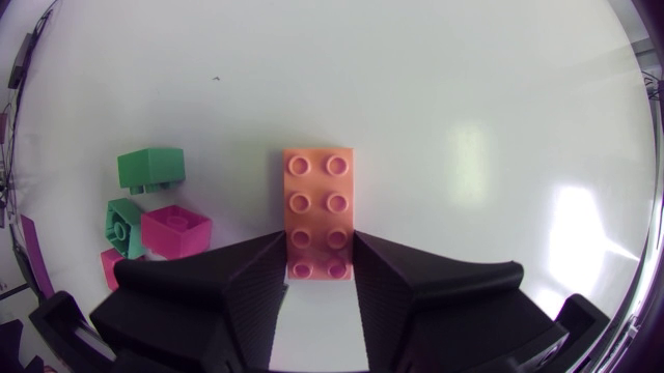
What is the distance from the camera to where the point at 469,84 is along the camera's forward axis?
0.369ft

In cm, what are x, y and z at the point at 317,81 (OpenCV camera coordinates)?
(-0.3, -4.9, 11.8)

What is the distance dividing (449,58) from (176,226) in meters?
0.18

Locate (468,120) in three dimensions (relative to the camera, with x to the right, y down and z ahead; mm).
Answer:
(83, -31, 114)

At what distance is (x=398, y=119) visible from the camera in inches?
4.61

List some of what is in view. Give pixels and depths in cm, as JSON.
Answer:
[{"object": "large orange brick", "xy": [319, 202], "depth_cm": 10.7}]

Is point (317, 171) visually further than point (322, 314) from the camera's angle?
No

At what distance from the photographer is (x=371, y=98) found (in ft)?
0.38

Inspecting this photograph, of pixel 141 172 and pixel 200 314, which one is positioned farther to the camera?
pixel 141 172

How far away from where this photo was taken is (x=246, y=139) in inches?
4.83

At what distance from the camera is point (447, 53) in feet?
0.37

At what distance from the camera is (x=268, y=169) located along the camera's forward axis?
0.12 m

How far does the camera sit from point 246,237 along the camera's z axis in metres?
0.13

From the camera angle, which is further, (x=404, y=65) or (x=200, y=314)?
(x=404, y=65)

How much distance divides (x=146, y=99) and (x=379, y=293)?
0.18 meters

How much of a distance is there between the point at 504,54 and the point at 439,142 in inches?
3.44

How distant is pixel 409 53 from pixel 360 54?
0.03 m

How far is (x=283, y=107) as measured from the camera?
12.0 centimetres
